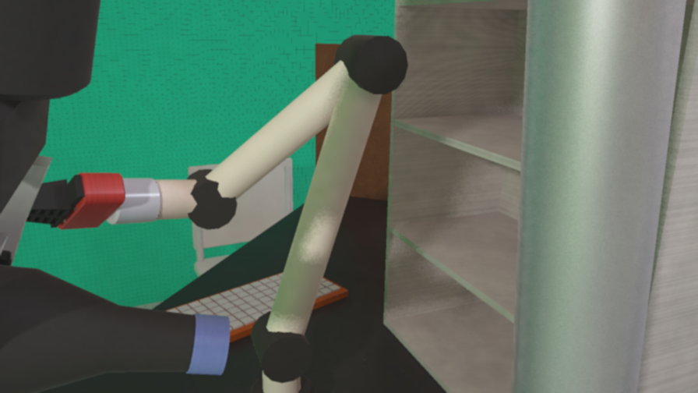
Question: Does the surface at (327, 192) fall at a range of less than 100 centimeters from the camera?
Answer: yes

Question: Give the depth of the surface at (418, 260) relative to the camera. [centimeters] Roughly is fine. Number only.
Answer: 84

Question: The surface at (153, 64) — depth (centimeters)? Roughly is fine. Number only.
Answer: 254

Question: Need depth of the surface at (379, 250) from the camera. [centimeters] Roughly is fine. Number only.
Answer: 115

